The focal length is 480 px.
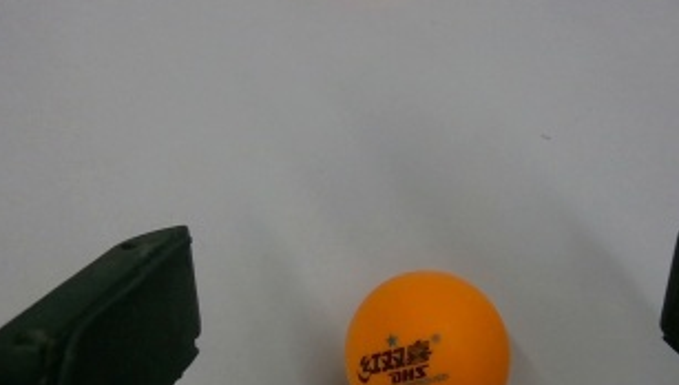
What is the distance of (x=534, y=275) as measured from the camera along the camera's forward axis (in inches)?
5.67

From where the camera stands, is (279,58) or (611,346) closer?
(611,346)

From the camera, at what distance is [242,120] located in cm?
17.3

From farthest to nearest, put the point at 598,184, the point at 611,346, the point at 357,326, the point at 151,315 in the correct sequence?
the point at 598,184, the point at 611,346, the point at 357,326, the point at 151,315

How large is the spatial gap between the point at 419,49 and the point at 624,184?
0.091m

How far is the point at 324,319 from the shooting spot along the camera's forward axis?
139 mm

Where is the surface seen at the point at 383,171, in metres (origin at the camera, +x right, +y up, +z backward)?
(0.015, 0.007, -0.162)

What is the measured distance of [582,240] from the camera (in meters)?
0.149

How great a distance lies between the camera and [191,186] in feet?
0.526

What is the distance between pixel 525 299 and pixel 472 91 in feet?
0.262

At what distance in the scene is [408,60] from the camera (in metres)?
0.185

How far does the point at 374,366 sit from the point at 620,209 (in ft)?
0.352

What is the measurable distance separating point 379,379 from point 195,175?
0.309 ft

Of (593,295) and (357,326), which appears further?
(593,295)

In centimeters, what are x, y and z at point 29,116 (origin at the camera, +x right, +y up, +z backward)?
(-10.4, 2.6, -17.4)

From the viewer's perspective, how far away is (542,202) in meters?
0.156

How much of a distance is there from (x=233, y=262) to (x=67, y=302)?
0.274ft

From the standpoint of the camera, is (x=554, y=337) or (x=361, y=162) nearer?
(x=554, y=337)

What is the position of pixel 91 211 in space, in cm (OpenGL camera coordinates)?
(-7.6, -0.6, -15.7)

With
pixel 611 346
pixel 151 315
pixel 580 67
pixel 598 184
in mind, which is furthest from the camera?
pixel 580 67

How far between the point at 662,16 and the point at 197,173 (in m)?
0.201

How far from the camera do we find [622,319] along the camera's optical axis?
0.137 metres

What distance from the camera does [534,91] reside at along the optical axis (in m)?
0.177
